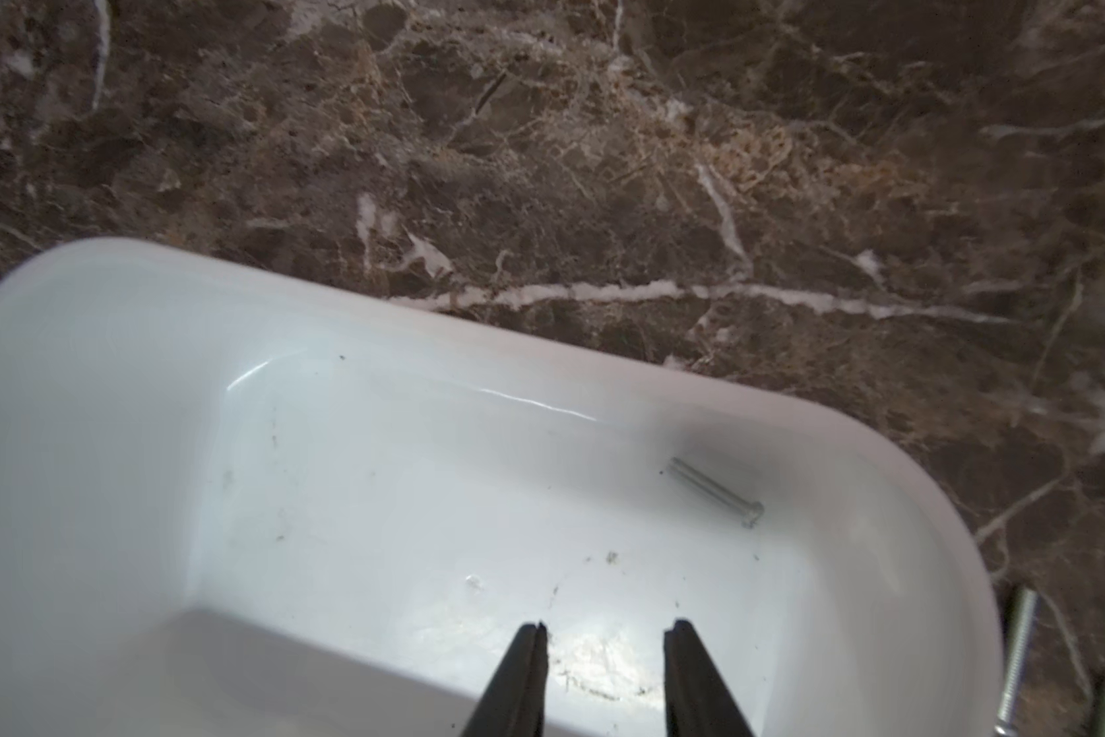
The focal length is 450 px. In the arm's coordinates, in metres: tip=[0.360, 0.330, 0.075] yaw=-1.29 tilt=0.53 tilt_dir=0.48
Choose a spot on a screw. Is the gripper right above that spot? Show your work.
Screw: at (1027, 598)
Where the gripper would land: (620, 565)
Error right in the picture ≈ 0.129 m
Error up in the picture ≈ -0.005 m
Picture right, in the arm's axes = (cos(yaw), sin(yaw)) = (cos(-1.29), sin(-1.29)) = (0.277, -0.961)
Picture up, in the arm's axes = (-sin(yaw), cos(yaw)) = (0.961, 0.277)
Move = error right × picture right + error up × picture up = 0.129 × (0.277, -0.961) + (-0.005) × (0.961, 0.277) = (0.031, -0.125) m
New position = tip + move = (0.360, 0.330) + (0.031, -0.125) = (0.391, 0.205) m
Length of the move = √(0.031² + (-0.125)²) = 0.129 m
Lined up (within 0.02 m)? 0.129 ≥ 0.02, so no
